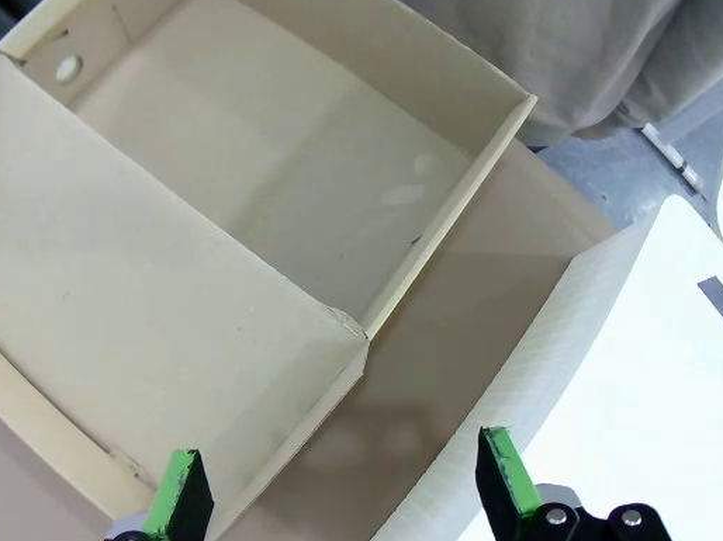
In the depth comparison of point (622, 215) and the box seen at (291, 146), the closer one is the box seen at (291, 146).
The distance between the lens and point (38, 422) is 12.2 inches.
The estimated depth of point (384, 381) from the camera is 15.1 inches.
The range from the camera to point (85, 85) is 15.2 inches.
